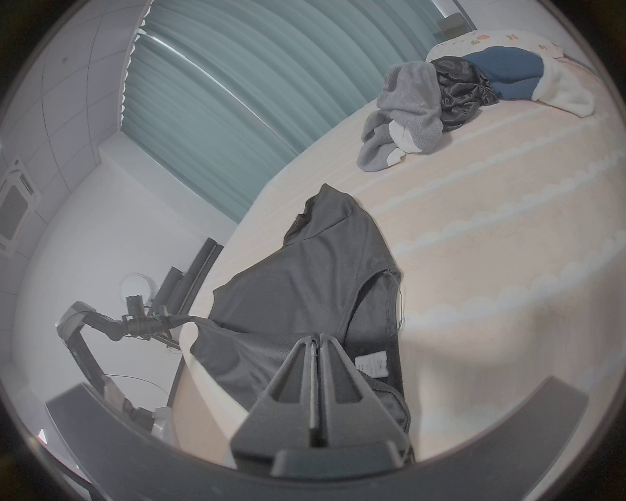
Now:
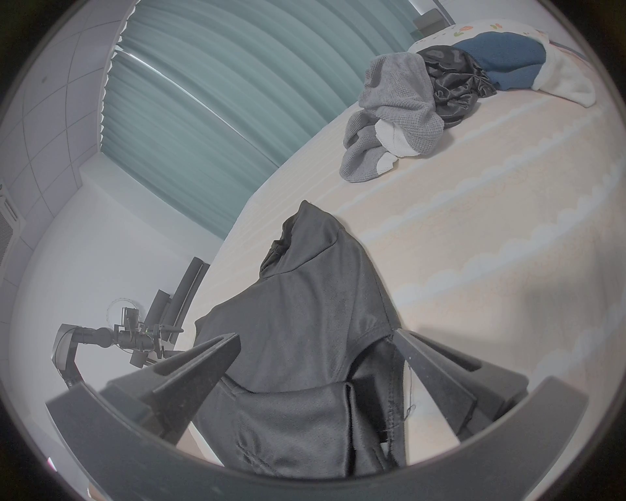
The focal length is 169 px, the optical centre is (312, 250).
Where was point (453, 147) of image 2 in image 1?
[449, 147]
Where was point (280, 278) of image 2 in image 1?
[302, 244]
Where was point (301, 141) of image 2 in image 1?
[322, 131]
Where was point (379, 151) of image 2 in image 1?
[390, 146]
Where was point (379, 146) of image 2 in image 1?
[391, 142]
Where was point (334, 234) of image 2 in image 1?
[350, 208]
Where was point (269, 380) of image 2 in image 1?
[289, 320]
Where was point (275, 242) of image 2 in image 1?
[299, 215]
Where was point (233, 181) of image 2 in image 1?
[251, 166]
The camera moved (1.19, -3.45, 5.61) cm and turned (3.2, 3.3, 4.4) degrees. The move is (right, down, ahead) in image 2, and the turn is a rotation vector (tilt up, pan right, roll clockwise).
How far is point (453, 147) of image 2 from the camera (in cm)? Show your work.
In image 1: (449, 147)
Lens distortion: too large to triangulate
Depth ~ 14.6 cm
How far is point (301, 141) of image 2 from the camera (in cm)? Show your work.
In image 1: (322, 131)
Lens distortion: too large to triangulate
Depth ~ 127.6 cm
